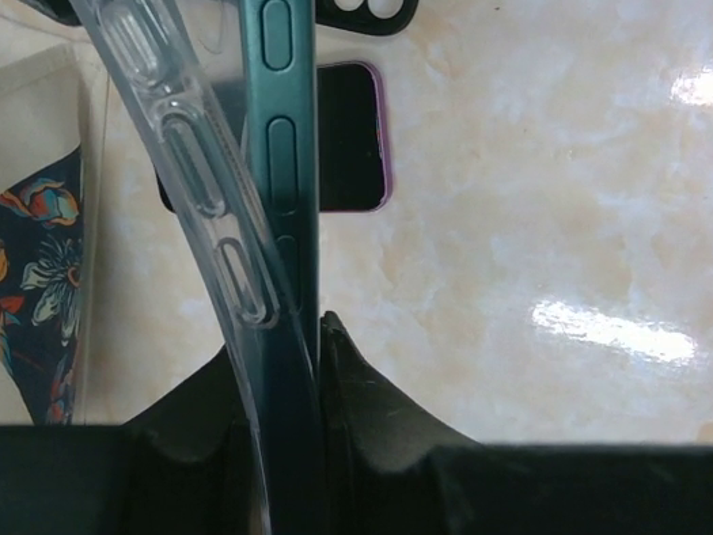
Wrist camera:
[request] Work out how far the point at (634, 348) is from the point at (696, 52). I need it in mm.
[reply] About 123 millimeters
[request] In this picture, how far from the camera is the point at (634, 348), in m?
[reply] About 0.272 meters
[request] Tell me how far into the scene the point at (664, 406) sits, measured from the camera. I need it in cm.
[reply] About 27.6 centimeters
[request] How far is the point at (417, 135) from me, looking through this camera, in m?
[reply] About 0.276 meters
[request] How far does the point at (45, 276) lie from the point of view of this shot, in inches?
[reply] About 11.9 inches
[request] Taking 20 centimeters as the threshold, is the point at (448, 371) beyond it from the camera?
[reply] Yes
